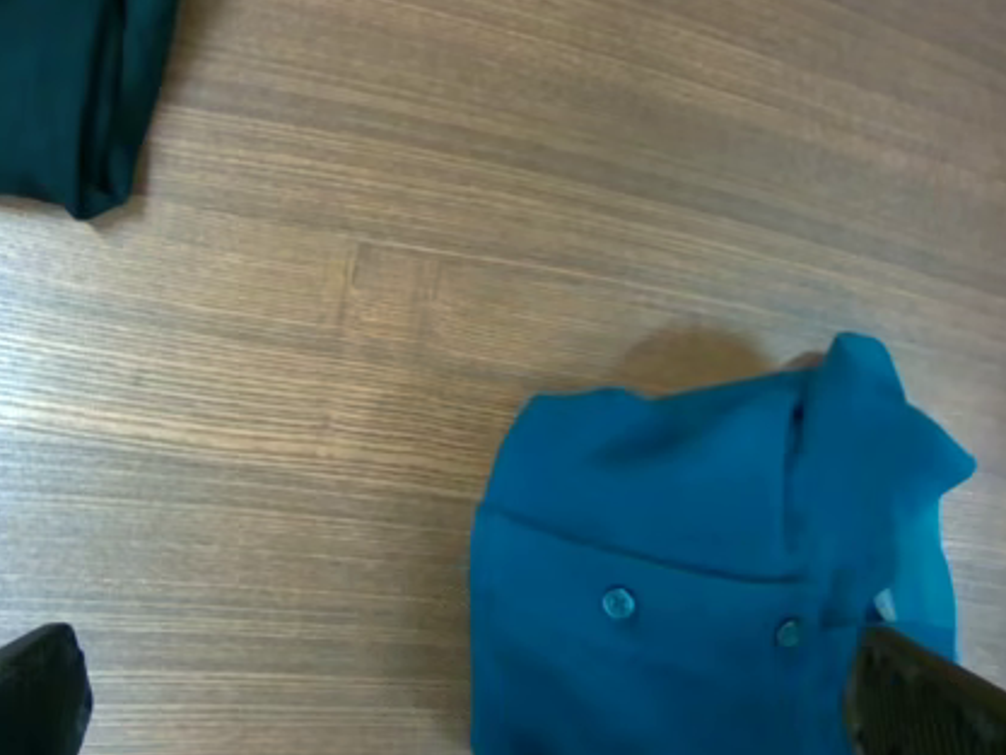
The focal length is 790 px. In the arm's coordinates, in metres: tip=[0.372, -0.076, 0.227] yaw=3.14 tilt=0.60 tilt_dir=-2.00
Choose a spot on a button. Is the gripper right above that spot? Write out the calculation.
Button: at (618, 601)
Where the gripper would land: (307, 515)
Offset right in the picture ≈ 0.113 m
Offset up in the picture ≈ -0.030 m
Picture right, in the arm's axes = (cos(yaw), sin(yaw)) = (cos(3.14), sin(3.14)) = (-1.000, 0.002)
Picture up, in the arm's axes = (-sin(yaw), cos(yaw)) = (-0.002, -1.000)
Move = offset right × picture right + offset up × picture up = 0.113 × (-1.000, 0.002) + (-0.030) × (-0.002, -1.000) = (-0.113, 0.030) m
Target = tip + move = (0.372, -0.076) + (-0.113, 0.030) = (0.259, -0.046) m
Distance to move = √((-0.113)² + 0.030²) = 0.117 m
Lined up (within 0.02 m)? 0.117 ≥ 0.02, so no
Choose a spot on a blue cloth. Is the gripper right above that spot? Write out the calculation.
Blue cloth: at (703, 519)
Where the gripper would land: (307, 515)
Offset right in the picture ≈ 0.149 m
Offset up in the picture ≈ 0.000 m
Picture right, in the arm's axes = (cos(yaw), sin(yaw)) = (cos(3.14), sin(3.14)) = (-1.000, 0.002)
Picture up, in the arm's axes = (-sin(yaw), cos(yaw)) = (-0.002, -1.000)
Move = offset right × picture right + offset up × picture up = 0.149 × (-1.000, 0.002) + 0.000 × (-0.002, -1.000) = (-0.149, 0.000) m
Target = tip + move = (0.372, -0.076) + (-0.149, 0.000) = (0.223, -0.076) m
Distance to move = √((-0.149)² + 0.000²) = 0.149 m
Lined up (within 0.02 m)? 0.149 ≥ 0.02, so no
